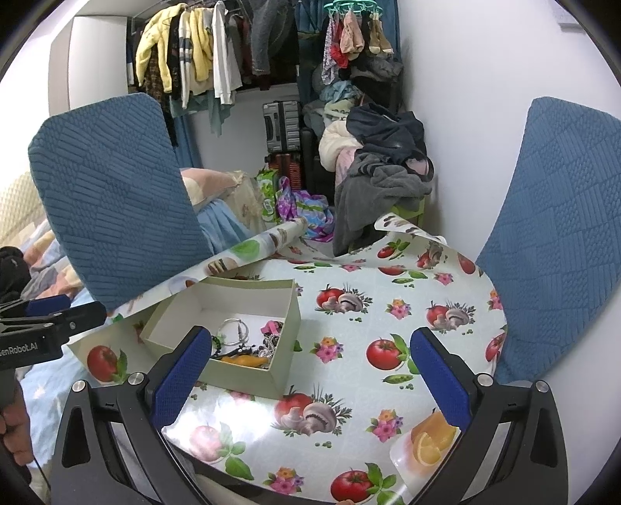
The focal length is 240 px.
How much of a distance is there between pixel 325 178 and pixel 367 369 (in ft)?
4.75

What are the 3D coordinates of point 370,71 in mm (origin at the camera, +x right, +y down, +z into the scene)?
(397, -1200, 1137)

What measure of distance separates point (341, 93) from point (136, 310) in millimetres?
1614

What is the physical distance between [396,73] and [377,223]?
1288mm

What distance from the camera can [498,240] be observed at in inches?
16.62

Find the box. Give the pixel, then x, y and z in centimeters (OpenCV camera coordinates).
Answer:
[248,373], at (-7.8, 15.1, 28.5)

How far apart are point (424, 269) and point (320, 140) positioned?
47.75 inches

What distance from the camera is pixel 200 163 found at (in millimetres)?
2334

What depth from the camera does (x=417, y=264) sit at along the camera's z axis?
0.66 meters

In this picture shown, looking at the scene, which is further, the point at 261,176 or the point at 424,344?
the point at 261,176

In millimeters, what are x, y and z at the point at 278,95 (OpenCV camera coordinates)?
(-274, -1511, 1823)

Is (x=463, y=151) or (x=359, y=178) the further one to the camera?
(x=359, y=178)

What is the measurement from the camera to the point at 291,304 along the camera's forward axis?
1.247 ft

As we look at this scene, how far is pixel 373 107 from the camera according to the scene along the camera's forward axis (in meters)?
1.00

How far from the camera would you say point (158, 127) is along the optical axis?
1.315ft

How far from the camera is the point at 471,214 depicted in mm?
670

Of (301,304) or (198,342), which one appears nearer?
(198,342)

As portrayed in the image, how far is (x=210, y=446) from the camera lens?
27.1 centimetres
